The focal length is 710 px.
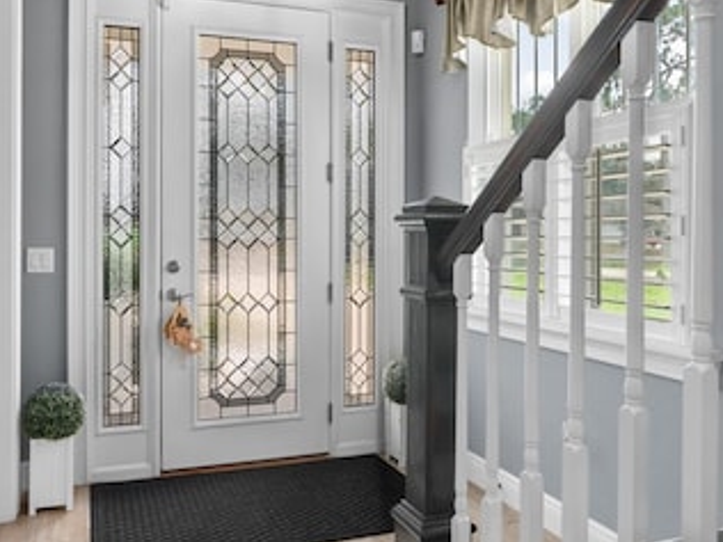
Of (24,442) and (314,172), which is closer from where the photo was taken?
(24,442)

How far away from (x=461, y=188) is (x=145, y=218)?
1502 mm

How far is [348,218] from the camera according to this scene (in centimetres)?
362

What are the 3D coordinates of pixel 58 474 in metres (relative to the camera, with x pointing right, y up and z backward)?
(-1.24, -0.83, -2.85)

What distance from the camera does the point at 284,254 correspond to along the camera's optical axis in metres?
3.50

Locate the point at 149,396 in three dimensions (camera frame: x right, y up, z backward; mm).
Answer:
(-998, -583, -3281)

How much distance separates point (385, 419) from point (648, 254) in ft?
5.65

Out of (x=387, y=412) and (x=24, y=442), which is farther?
(x=387, y=412)

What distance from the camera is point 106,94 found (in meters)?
3.10

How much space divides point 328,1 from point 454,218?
2.31m

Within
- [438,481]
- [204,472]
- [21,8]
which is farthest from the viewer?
[204,472]

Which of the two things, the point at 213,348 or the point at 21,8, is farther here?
the point at 213,348

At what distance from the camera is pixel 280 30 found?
3415 mm

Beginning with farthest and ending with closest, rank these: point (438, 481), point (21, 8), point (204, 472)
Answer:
1. point (204, 472)
2. point (21, 8)
3. point (438, 481)

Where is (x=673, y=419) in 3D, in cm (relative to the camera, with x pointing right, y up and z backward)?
(96, -46, -233)

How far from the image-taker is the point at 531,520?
1400 mm

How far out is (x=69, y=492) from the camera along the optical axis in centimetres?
289

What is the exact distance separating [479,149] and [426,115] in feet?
1.76

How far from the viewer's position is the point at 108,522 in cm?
280

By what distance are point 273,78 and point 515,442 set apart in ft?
6.61

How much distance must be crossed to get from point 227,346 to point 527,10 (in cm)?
201

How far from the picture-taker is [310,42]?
11.4ft

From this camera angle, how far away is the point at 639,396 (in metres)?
1.17
